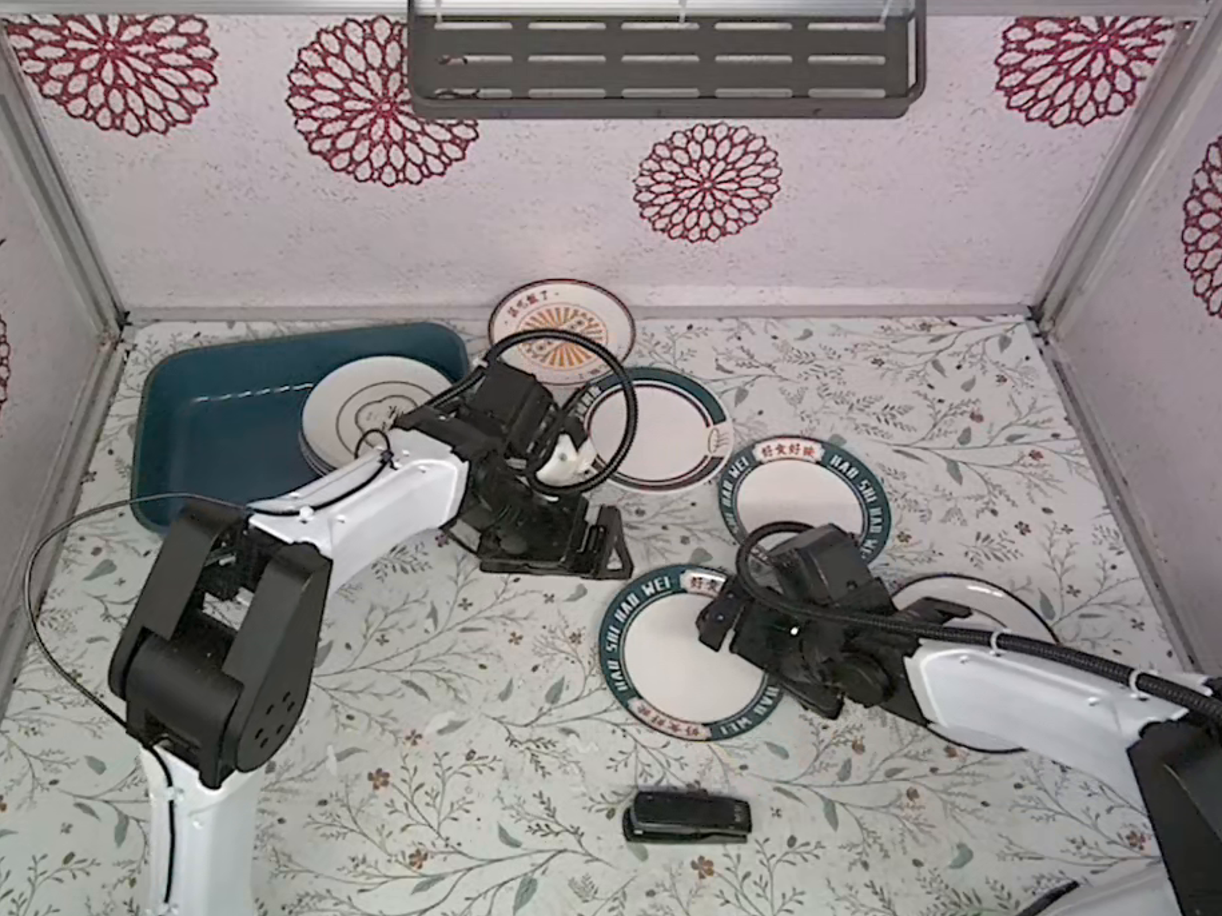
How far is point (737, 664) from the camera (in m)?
0.948
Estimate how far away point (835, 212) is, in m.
1.192
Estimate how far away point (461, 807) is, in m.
0.862
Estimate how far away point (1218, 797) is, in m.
0.451
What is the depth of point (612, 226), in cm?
120.3
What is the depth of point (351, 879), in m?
0.823
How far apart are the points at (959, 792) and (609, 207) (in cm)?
71.4
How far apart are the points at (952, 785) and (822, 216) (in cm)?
65.1
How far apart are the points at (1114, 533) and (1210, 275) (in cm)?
28.0
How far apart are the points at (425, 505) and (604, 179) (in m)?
0.590
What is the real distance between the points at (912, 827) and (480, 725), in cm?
38.6
